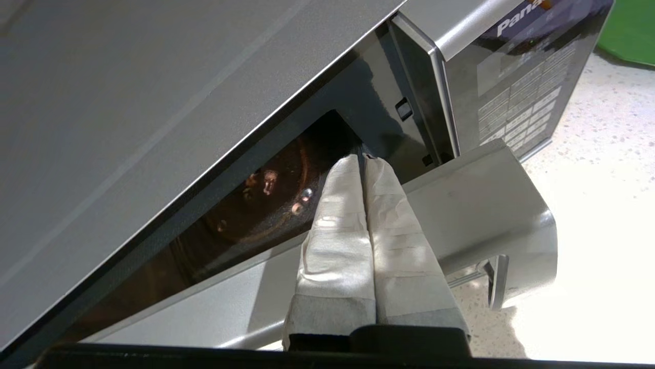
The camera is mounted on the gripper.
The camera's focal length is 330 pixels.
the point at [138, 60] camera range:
19.2 cm.
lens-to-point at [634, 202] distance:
30.4 cm.
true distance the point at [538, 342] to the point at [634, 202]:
15.8 cm.
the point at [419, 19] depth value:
11.5 cm.
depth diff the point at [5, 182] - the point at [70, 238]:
5.0 cm.
